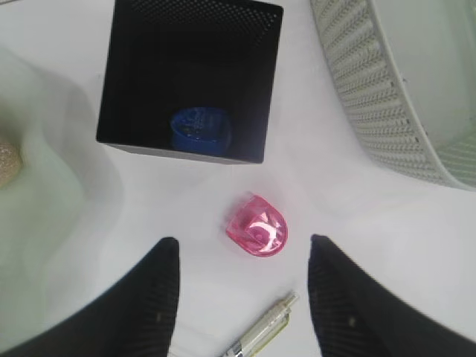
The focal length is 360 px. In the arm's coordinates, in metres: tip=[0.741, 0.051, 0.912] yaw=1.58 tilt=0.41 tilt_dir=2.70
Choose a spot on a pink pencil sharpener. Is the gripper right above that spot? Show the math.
Pink pencil sharpener: pixel (256, 225)
Spot straight below the gripper: (204, 210)
Offset right in the picture: about 0.035 m
Offset up in the picture: about -0.008 m
Picture right, in the arm's axes = (cos(yaw), sin(yaw)) = (cos(1.58), sin(1.58)) = (-0.009, 1.000)
Picture up, in the arm's axes = (-sin(yaw), cos(yaw)) = (-1.000, -0.009)
Move = offset right * picture right + offset up * picture up = 0.035 * (-0.009, 1.000) + (-0.008) * (-1.000, -0.009) = (0.008, 0.035) m
Target = tip + move = (0.741, 0.051) + (0.008, 0.035) = (0.749, 0.086) m
Length of the move = sqrt(0.008^2 + 0.035^2) = 0.036 m
Lined up (within 0.02 m)? 0.036 >= 0.02, so no
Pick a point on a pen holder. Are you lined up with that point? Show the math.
Pen holder: pixel (190, 78)
Spot straight below the gripper: (204, 210)
Offset right in the picture: about -0.010 m
Offset up in the picture: about 0.093 m
Picture right, in the arm's axes = (cos(yaw), sin(yaw)) = (cos(1.58), sin(1.58)) = (-0.009, 1.000)
Picture up, in the arm's axes = (-sin(yaw), cos(yaw)) = (-1.000, -0.009)
Move = offset right * picture right + offset up * picture up = -0.010 * (-0.009, 1.000) + 0.093 * (-1.000, -0.009) = (-0.093, -0.011) m
Target = tip + move = (0.741, 0.051) + (-0.093, -0.011) = (0.648, 0.040) m
Length of the move = sqrt((-0.093)^2 + (-0.011)^2) = 0.094 m
Lined up (within 0.02 m)? 0.094 >= 0.02, so no
